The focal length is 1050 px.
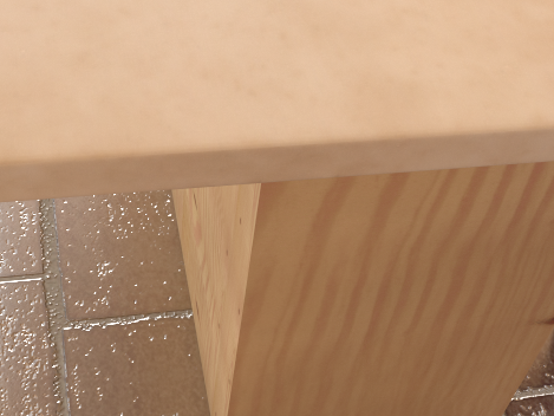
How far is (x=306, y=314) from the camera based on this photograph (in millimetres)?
1535

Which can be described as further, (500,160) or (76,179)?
(500,160)

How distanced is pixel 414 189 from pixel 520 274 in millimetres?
313

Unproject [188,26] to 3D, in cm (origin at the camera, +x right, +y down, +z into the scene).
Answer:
(-6, -13, 76)

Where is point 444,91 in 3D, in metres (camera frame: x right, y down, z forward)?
(0.12, -0.08, 0.75)

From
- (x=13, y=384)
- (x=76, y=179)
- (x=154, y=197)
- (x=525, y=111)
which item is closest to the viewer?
(x=76, y=179)

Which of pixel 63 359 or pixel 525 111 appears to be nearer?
pixel 525 111

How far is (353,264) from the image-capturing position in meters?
1.45

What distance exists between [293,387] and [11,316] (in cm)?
65

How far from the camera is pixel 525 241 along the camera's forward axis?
4.90ft

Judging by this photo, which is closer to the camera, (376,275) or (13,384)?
(376,275)

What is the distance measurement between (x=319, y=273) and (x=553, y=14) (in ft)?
2.30

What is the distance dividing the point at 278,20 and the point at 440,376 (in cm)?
112

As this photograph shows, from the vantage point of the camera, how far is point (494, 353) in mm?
1749

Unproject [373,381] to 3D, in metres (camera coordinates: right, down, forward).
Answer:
(0.16, 0.29, 1.74)

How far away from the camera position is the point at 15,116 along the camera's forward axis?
2.25ft

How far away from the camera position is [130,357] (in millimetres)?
2021

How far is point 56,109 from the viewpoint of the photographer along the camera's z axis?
2.28ft

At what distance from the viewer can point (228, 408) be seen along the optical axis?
67.6 inches

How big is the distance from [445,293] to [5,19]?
968mm

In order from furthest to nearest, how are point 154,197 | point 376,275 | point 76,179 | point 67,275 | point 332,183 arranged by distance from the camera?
point 154,197, point 67,275, point 376,275, point 332,183, point 76,179

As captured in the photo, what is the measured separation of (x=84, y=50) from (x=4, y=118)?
82 mm

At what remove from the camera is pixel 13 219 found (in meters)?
2.20
